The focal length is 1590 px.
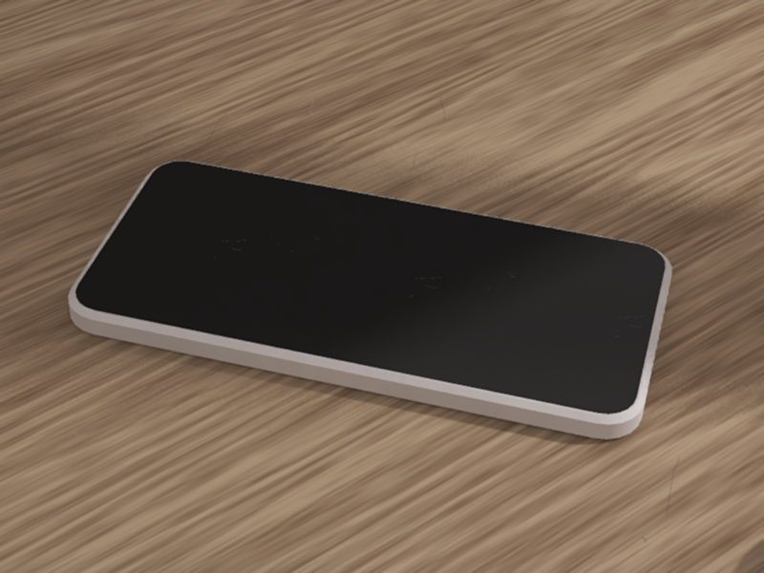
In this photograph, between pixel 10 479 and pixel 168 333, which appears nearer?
pixel 10 479

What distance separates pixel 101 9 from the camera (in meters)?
0.545

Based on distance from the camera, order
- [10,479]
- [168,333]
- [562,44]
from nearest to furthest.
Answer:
[10,479] < [168,333] < [562,44]

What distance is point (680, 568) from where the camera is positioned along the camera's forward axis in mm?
360

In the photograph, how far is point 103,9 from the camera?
545mm

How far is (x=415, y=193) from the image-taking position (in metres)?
0.468

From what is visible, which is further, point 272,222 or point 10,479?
point 272,222

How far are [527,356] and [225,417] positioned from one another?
7.7 centimetres

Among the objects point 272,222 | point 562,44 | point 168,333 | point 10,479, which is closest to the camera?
point 10,479

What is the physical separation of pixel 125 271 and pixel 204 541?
0.091 meters

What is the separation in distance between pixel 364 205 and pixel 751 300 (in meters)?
0.110

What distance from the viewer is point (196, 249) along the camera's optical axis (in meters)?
0.432

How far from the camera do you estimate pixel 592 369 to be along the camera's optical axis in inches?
15.70

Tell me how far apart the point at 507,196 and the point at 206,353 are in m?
0.111

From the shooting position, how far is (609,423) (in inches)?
15.21

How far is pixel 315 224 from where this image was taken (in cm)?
44.2

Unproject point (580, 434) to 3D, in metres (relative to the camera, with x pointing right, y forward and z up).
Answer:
(0.048, 0.390, -0.036)

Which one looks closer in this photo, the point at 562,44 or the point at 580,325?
the point at 580,325

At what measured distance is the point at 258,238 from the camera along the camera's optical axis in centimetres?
43.6

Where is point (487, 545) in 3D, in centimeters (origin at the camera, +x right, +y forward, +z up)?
(2.4, 36.4, -5.9)

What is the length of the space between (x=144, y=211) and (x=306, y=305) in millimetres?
61

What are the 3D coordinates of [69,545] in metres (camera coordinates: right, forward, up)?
(-0.071, 0.361, -0.059)

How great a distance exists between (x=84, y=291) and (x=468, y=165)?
0.127 meters
